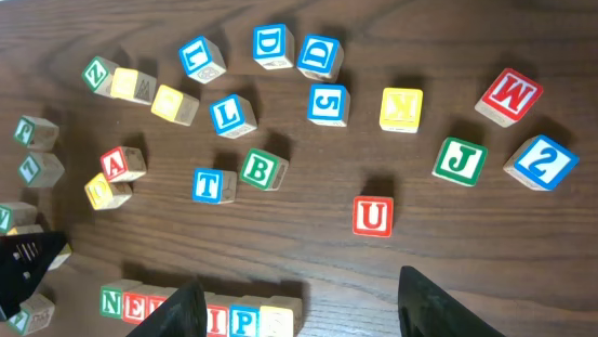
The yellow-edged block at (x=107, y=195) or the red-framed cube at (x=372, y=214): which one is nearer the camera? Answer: the red-framed cube
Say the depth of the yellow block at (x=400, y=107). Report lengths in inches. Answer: 10.9 inches
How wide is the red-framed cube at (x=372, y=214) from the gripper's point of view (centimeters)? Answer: 3.0 centimeters
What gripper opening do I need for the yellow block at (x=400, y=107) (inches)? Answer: 1.1 inches
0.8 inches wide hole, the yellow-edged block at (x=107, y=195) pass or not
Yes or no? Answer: no
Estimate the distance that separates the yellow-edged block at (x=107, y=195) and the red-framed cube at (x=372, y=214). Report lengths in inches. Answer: 10.7 inches
